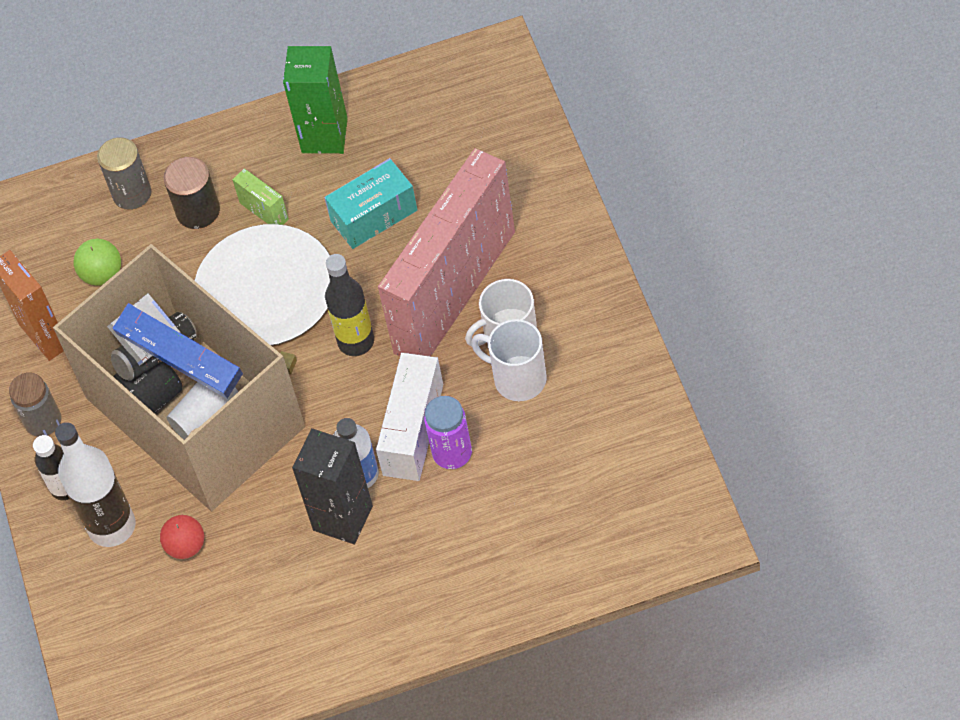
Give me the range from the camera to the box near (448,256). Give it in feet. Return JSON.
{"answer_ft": 12.4}
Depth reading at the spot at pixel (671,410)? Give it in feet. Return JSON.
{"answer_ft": 12.5}
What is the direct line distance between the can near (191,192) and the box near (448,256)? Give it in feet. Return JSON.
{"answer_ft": 1.5}
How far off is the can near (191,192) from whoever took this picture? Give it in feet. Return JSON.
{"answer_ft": 13.0}
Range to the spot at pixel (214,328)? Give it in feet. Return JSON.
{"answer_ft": 12.5}
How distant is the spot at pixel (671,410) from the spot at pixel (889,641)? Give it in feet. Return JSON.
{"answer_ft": 2.5}
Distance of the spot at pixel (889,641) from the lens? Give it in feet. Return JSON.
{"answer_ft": 14.0}
